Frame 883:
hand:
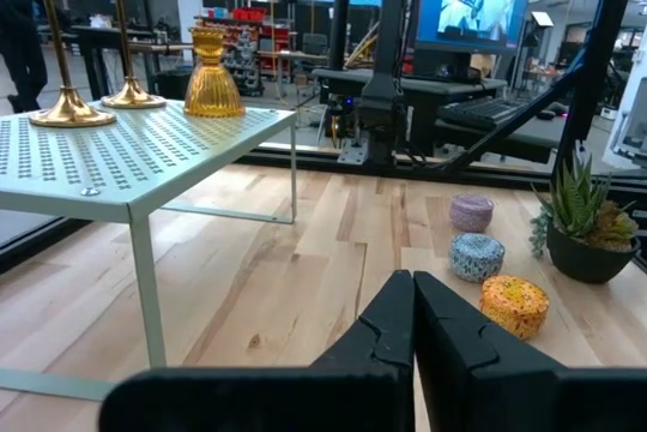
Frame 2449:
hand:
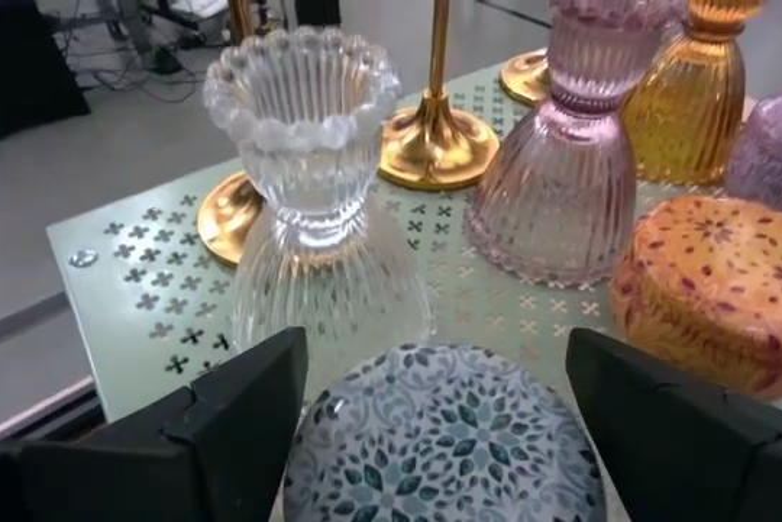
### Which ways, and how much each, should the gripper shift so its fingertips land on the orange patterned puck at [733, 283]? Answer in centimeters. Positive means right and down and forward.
(8.0, -0.8, 1.9)

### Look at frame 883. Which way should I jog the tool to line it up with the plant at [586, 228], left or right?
right

